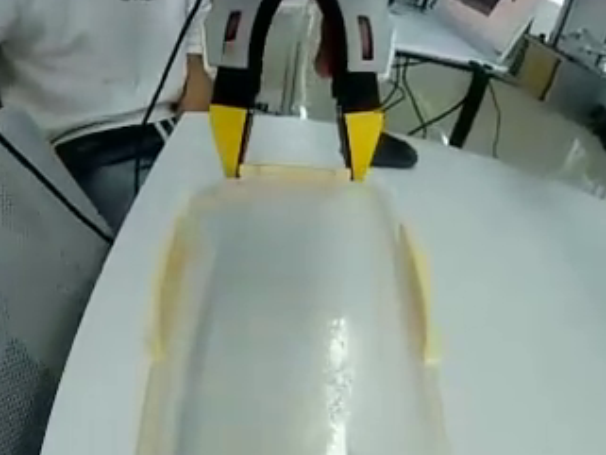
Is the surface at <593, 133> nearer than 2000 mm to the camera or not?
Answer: no
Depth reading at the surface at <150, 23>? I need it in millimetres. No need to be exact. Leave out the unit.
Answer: 678
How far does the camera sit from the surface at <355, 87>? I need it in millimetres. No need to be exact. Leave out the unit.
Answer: 207
